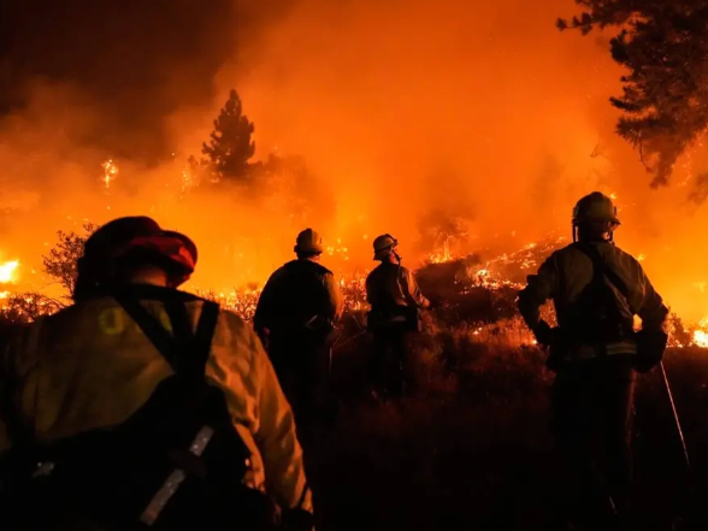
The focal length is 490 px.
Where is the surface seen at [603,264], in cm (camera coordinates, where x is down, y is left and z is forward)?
(-1, -187, 366)

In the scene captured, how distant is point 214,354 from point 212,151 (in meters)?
50.3

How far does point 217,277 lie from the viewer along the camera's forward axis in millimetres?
45926

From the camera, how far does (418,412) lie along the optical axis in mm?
6015

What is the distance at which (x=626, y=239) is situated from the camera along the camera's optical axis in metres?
28.3

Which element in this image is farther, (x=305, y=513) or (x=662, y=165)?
(x=662, y=165)

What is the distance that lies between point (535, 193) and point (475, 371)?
4368cm

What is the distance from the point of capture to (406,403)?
649 centimetres

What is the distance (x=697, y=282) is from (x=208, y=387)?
24.7 m

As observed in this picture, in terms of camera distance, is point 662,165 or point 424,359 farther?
point 662,165

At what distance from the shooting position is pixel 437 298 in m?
13.6

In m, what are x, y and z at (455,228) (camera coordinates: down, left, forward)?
(-3.91, -10.66, 51.34)

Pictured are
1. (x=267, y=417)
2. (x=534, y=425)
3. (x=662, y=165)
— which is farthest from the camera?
(x=662, y=165)

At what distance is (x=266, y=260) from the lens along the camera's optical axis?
158ft

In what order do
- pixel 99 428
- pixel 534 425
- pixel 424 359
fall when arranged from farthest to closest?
pixel 424 359 → pixel 534 425 → pixel 99 428

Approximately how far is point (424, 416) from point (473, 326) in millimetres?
5829

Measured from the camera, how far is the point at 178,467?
4.88 feet

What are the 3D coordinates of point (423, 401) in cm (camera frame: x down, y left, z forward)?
(179, -91, 647)

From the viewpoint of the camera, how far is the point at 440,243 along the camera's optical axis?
165 feet

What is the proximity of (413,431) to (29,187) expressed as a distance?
5854cm

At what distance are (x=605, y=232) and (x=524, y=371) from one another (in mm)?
4060

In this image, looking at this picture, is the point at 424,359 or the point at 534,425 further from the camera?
the point at 424,359

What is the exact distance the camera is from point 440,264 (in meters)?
16.3
